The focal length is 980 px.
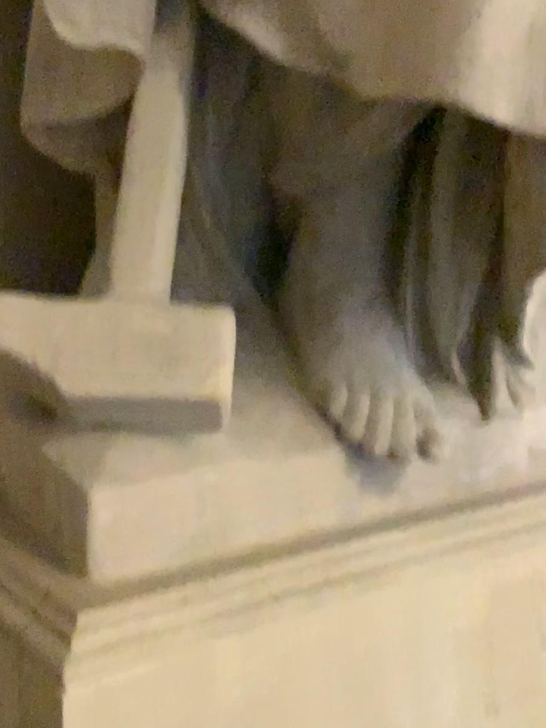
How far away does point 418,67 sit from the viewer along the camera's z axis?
111cm

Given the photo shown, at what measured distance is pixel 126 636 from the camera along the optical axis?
1182mm

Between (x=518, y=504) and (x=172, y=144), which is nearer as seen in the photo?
(x=172, y=144)

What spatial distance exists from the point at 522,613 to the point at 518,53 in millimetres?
940

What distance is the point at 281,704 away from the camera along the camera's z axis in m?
1.33

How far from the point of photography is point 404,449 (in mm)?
1435

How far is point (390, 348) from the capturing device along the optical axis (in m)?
1.52

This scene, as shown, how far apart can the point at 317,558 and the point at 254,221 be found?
618 mm

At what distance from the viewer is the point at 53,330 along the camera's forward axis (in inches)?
49.7

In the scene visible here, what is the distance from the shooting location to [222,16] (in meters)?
1.41

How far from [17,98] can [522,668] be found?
1.50m

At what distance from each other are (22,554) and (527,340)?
1.05m

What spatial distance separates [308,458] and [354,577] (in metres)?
0.18

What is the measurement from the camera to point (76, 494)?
1252 mm

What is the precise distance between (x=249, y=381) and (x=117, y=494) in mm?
349

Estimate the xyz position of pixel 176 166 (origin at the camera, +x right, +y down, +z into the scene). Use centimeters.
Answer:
(-14, -29, 142)

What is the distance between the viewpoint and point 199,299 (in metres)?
1.61

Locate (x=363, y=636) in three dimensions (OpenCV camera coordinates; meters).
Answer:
(0.13, 0.38, 1.41)

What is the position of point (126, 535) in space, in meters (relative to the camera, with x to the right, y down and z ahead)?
(-0.19, 0.22, 1.26)
